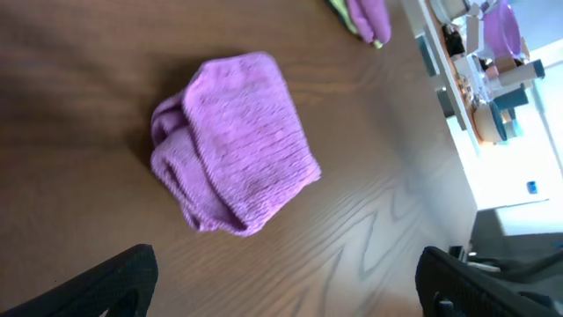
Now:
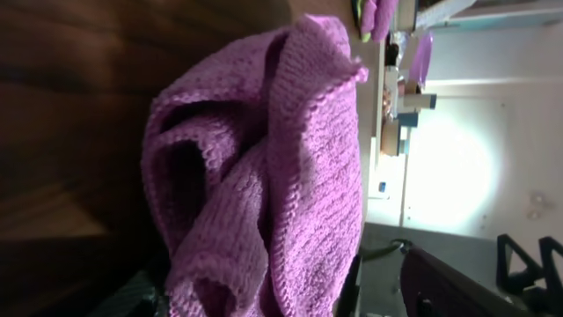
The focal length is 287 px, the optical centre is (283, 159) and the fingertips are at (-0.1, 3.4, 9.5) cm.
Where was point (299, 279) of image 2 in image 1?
[239, 184]
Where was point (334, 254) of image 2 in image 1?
[273, 177]
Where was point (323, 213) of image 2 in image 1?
[256, 153]
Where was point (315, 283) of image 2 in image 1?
[251, 187]
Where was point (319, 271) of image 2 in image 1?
[256, 183]
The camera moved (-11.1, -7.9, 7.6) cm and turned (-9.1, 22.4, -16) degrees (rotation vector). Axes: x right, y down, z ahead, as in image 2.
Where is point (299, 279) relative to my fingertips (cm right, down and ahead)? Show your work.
Match in image 1: (239, 184)
Lens distortion: small
Corrected for the turn = (239, 184) rotated by (9.1, -22.4, 16) degrees = (111, 106)
Disparity in x = 111 − 299 = -188 px
Pixels from centre = 111 − 283 = -172 px
Depth = (focal length × move right − pixels from centre × move ahead) / disparity = (287 × (-11.1) − (-172) × 7.6) / (-188) = (-3185.7 − (-1307.2)) / (-188) = -1878.5 / (-188) = 10.0 cm
Right of the camera = (x − centre x) × depth / focal length = (299 − 283) × 10.0 / 287 = 0.6 cm
Down from the camera = (y − centre y) × depth / focal length = (279 − 159) × 10.0 / 287 = 4.2 cm
Offset = (right, down, depth) − fingertips = (0.6, 4.2, 10.0) − (-0.1, 3.4, 9.5) = (0.7, 0.8, 0.5) cm
Between the fingers? yes
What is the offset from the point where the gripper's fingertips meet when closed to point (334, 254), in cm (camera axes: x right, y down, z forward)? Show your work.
Match in image 1: (273, 177)
Lens distortion: small
Corrected for the turn = (273, 177) rotated by (9.1, -22.4, 16) degrees = (155, 110)
Disparity in x = 155 − 334 = -179 px
Pixels from centre = 155 − 283 = -128 px
Depth = (focal length × move right − pixels from centre × move ahead) / disparity = (287 × (-11.1) − (-128) × 7.6) / (-179) = (-3185.7 − (-972.8)) / (-179) = -2212.9 / (-179) = 12.4 cm
Right of the camera = (x − centre x) × depth / focal length = (334 − 283) × 12.4 / 287 = 2.2 cm
Down from the camera = (y − centre y) × depth / focal length = (254 − 159) × 12.4 / 287 = 4.1 cm
Offset = (right, down, depth) − fingertips = (2.2, 4.1, 12.4) − (-0.1, 3.4, 9.5) = (2.3, 0.7, 2.9) cm
Between the fingers? no
